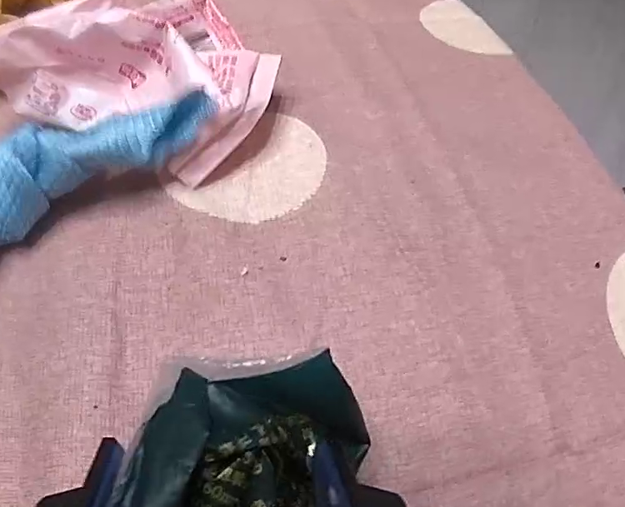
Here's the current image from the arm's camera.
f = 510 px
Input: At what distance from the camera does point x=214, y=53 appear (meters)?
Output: 0.214
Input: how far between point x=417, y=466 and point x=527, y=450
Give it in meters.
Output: 0.038
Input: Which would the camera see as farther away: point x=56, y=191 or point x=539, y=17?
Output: point x=539, y=17
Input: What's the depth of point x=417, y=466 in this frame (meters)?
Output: 0.142
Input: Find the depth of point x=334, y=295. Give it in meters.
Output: 0.176
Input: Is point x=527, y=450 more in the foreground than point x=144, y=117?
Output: Yes.
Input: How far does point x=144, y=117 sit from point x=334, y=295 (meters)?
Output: 0.096
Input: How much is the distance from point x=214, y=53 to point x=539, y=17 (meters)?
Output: 1.284
